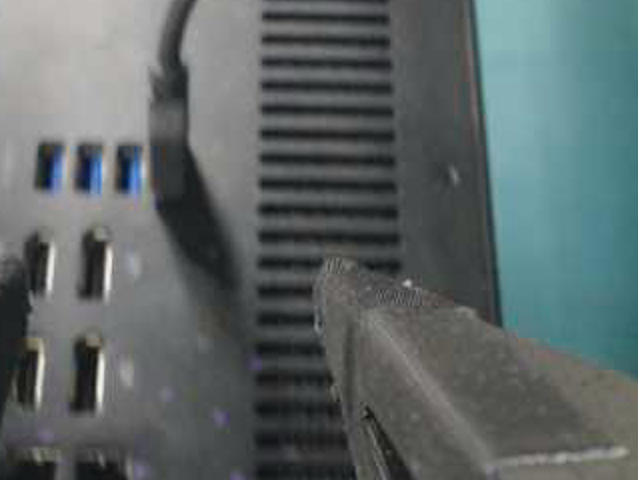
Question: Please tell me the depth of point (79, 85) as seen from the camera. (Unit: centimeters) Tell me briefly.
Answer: Point (79, 85) appears at a camera distance of 27.7 cm.

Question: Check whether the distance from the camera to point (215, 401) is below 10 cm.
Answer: no

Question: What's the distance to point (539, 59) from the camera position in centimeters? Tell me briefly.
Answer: From the lens, point (539, 59) is about 51.3 cm away.

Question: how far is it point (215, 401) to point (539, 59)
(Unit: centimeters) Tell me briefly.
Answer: The 3D distance between point (215, 401) and point (539, 59) comes to 30.5 cm.

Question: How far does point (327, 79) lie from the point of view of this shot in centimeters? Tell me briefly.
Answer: Seen from the camera, point (327, 79) lies at a depth of 28.3 cm.

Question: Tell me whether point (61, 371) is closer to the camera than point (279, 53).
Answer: yes

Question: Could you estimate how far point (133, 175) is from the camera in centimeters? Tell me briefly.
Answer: In camera coordinates, point (133, 175) has a depth of 26.9 cm.

